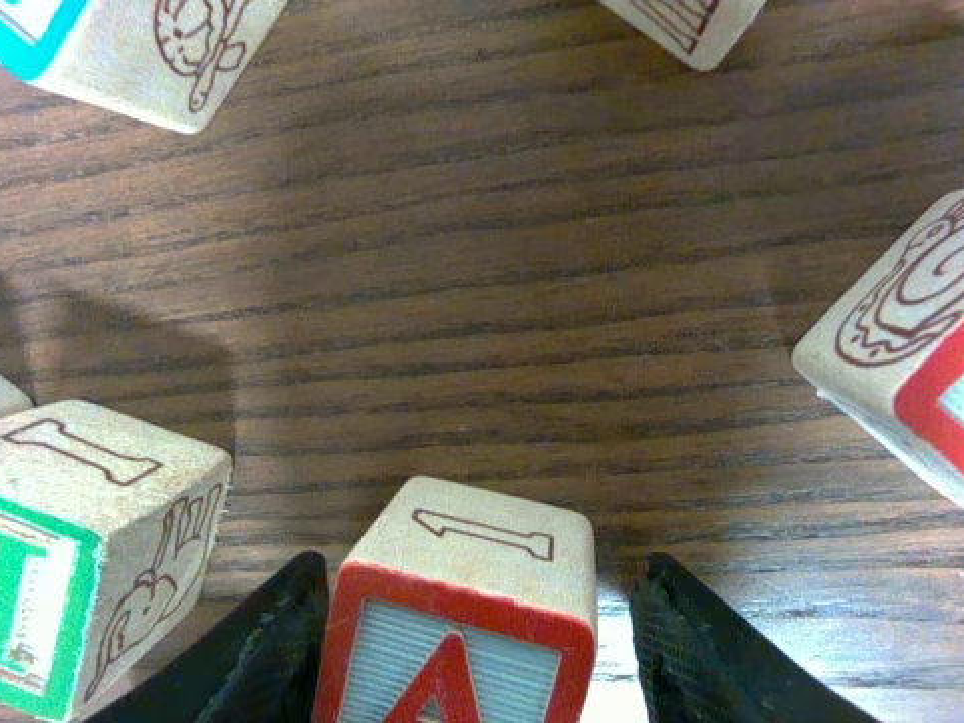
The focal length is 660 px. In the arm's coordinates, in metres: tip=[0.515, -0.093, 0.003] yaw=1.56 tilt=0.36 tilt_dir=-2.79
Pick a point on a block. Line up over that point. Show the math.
Block: pixel (460, 641)
Where the gripper would land: (470, 592)
Offset right in the picture: about 0.003 m
Offset up in the picture: about 0.006 m, ignoring height (the point only appears below the landing spot because of the viewpoint)
Picture right, in the arm's axes = (cos(yaw), sin(yaw)) = (cos(1.56), sin(1.56)) = (0.011, 1.000)
Picture up, in the arm's axes = (-sin(yaw), cos(yaw)) = (-1.000, 0.011)
Move = offset right * picture right + offset up * picture up = 0.003 * (0.011, 1.000) + 0.006 * (-1.000, 0.011) = (-0.006, 0.003) m
Goal = tip + move = (0.515, -0.093) + (-0.006, 0.003) = (0.509, -0.090) m
Length of the move = sqrt((-0.006)^2 + 0.003^2) = 0.007 m
Lined up before moving (within 0.02 m)? 0.007 < 0.02, so yes
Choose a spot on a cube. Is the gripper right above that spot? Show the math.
Cube: pixel (960, 350)
Where the gripper would land: (470, 592)
Offset right in the picture: about 0.050 m
Offset up in the picture: about 0.039 m
Picture right, in the arm's axes = (cos(yaw), sin(yaw)) = (cos(1.56), sin(1.56)) = (0.011, 1.000)
Picture up, in the arm's axes = (-sin(yaw), cos(yaw)) = (-1.000, 0.011)
Move = offset right * picture right + offset up * picture up = 0.050 * (0.011, 1.000) + 0.039 * (-1.000, 0.011) = (-0.038, 0.050) m
Goal = tip + move = (0.515, -0.093) + (-0.038, 0.050) = (0.477, -0.043) m
Length of the move = sqrt((-0.038)^2 + 0.050^2) = 0.063 m
Lined up (within 0.02 m)? 0.063 >= 0.02, so no
